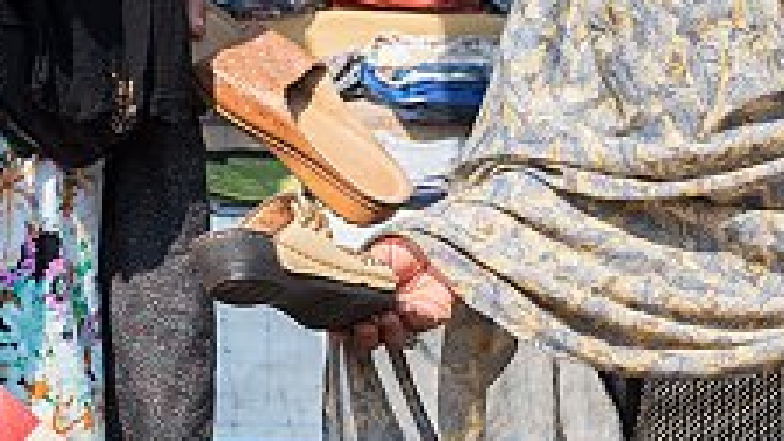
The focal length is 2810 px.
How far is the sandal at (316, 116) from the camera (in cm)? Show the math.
Endpoints: (218, 43), (406, 203)
Physical size ≈ 29.7 cm
Size in pixels = sqrt((406 - 218)^2 + (203 - 43)^2) = 247 px
Depth = focal length * physical size / size in pixels = 2810 * 29.7 / 247 = 337.9 cm
